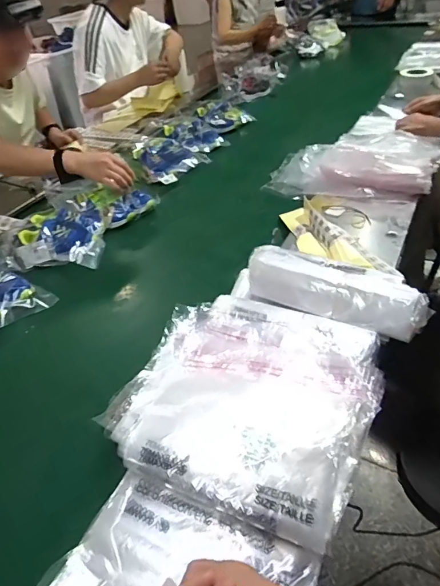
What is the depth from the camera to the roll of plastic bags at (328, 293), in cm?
66.3
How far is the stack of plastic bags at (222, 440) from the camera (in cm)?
58.5
